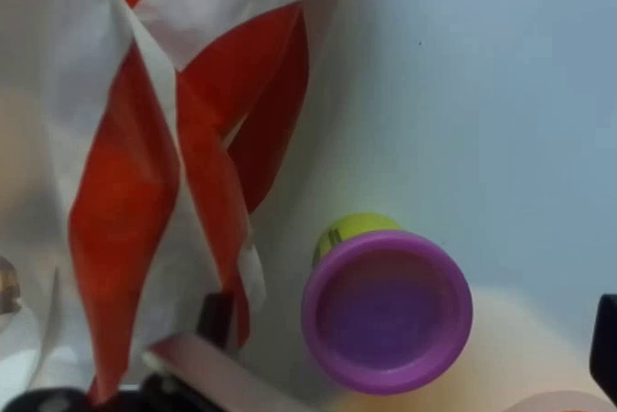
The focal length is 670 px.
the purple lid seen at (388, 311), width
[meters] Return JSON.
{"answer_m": 0.050}
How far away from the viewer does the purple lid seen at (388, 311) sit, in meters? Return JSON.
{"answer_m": 0.194}
